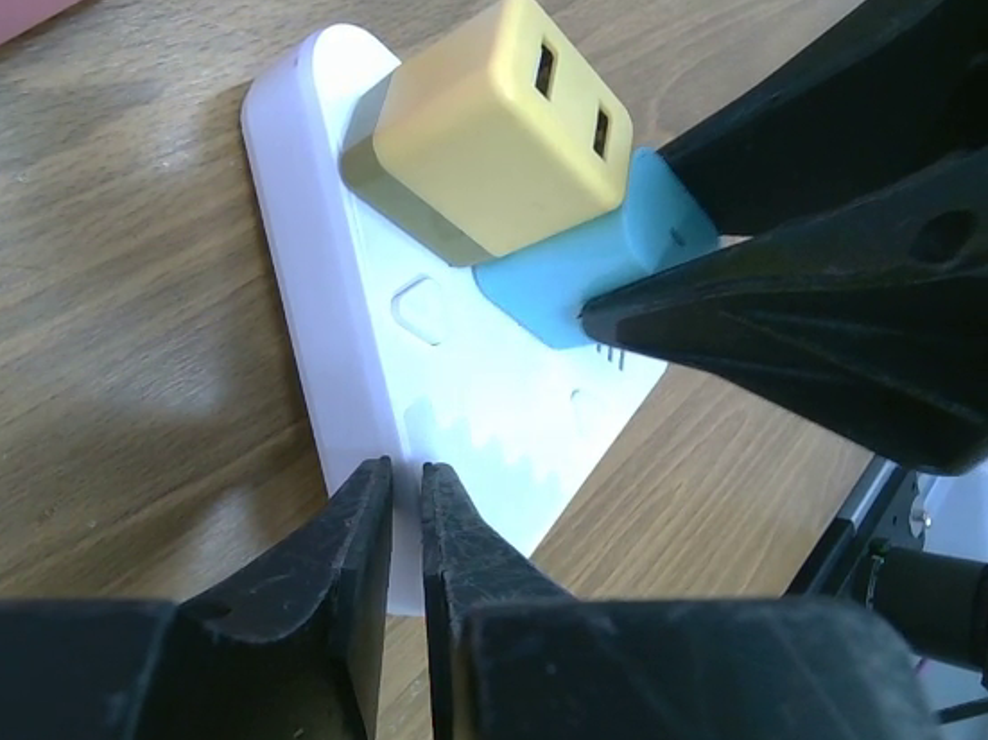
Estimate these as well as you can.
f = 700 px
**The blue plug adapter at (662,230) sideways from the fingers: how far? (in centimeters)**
right: 5.4cm

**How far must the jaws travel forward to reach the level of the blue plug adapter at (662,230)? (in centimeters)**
around 3.8cm

